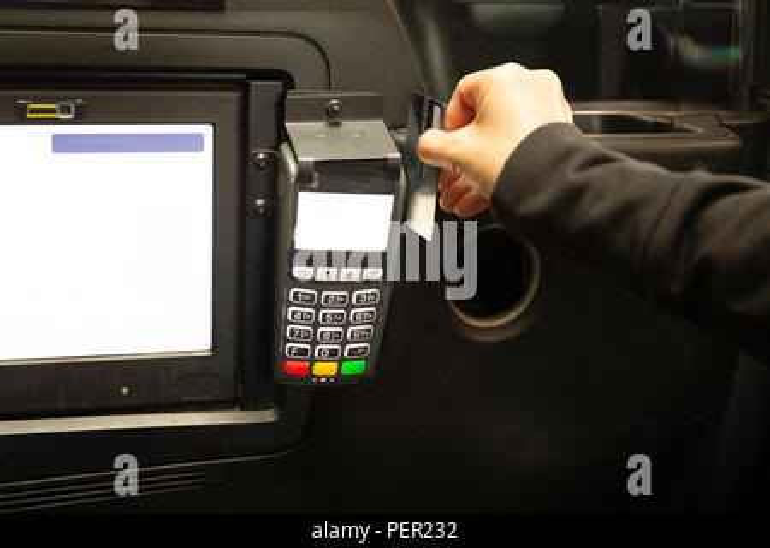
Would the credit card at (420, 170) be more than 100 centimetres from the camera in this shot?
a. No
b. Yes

a

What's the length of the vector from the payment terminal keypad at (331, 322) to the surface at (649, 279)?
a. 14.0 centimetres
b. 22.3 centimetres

b

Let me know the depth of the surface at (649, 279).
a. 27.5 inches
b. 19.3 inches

a

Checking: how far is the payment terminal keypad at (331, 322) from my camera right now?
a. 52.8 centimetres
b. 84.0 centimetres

b

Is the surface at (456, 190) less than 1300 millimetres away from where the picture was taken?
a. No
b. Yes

b

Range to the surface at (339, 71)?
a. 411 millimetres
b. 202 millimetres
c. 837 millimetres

c

